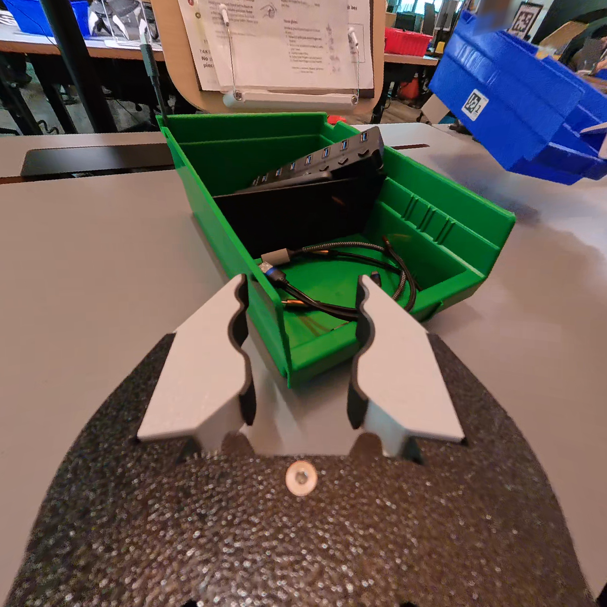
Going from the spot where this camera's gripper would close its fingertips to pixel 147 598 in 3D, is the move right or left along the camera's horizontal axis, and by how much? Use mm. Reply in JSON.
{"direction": "left", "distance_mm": 23}

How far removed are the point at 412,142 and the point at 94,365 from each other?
774 mm

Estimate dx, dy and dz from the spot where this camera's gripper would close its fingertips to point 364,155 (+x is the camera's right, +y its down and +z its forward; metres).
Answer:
(0.061, -0.136, 0.105)

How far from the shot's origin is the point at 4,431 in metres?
0.158

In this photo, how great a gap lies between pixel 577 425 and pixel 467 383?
22.2 centimetres

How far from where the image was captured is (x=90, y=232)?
0.946 ft

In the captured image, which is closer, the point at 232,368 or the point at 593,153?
the point at 232,368

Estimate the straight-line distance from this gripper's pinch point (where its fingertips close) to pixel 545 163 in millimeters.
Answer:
441

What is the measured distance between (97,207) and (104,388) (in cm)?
25.7

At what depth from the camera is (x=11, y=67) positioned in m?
2.369

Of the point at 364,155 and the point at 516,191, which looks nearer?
the point at 364,155

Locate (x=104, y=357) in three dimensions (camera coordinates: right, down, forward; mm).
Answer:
(-153, 42, 196)

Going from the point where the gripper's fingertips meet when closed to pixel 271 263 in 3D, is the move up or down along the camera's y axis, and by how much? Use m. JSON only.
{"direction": "up", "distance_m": 0.028}

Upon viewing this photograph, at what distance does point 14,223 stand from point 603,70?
19.211 ft

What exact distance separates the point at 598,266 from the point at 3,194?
0.793 metres

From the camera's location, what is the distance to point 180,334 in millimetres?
91

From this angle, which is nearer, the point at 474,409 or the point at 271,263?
the point at 474,409

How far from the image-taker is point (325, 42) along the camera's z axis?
37.5 centimetres

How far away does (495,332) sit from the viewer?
256 mm

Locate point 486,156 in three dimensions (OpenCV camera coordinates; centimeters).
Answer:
(45.9, -37.0, 64.0)

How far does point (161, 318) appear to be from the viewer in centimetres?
22.4

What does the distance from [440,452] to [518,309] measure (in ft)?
1.003

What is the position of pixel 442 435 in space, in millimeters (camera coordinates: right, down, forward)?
(34, 32, 62)

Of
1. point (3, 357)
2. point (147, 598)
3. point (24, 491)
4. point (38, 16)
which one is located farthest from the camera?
point (38, 16)

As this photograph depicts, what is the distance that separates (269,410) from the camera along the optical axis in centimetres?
18.4

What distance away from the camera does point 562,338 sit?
0.855 ft

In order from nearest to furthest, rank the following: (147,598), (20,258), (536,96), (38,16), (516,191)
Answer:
(147,598)
(20,258)
(536,96)
(516,191)
(38,16)
